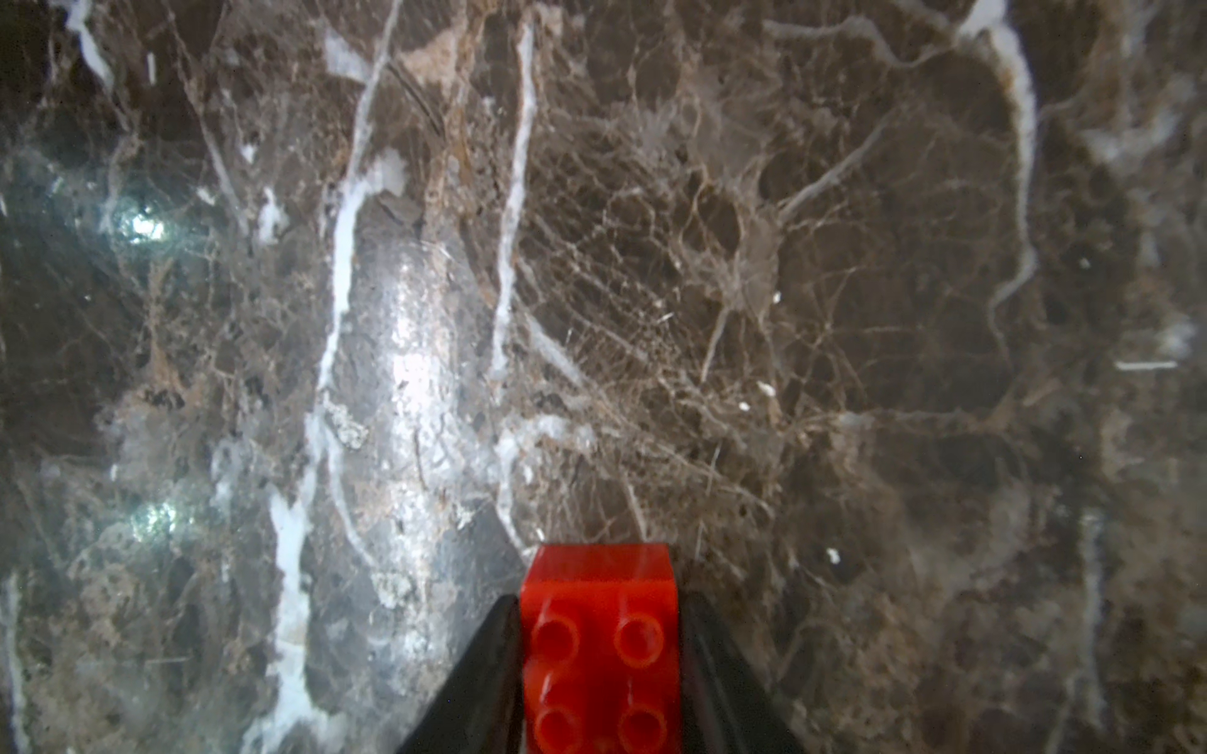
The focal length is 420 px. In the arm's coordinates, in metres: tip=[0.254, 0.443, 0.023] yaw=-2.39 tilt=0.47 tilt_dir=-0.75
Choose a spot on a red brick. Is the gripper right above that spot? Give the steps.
Red brick: pixel (600, 646)
Going straight down, the gripper lands at: (604, 615)
Gap right in the picture ≈ 0.000 m
Gap up in the picture ≈ 0.001 m
Picture right, in the arm's axes = (cos(yaw), sin(yaw)) = (cos(-2.39), sin(-2.39)) = (-0.731, -0.683)
Picture up, in the arm's axes = (-sin(yaw), cos(yaw)) = (0.683, -0.731)
Move = gap right · picture right + gap up · picture up = 0.000 · (-0.731, -0.683) + 0.001 · (0.683, -0.731) = (0.001, -0.001) m
New position = tip + move = (0.254, 0.443) + (0.001, -0.001) = (0.255, 0.442) m
Length of the move = √(0.001² + (-0.001)²) = 0.001 m
Lined up (within 0.02 m)? 0.001 < 0.02, so yes
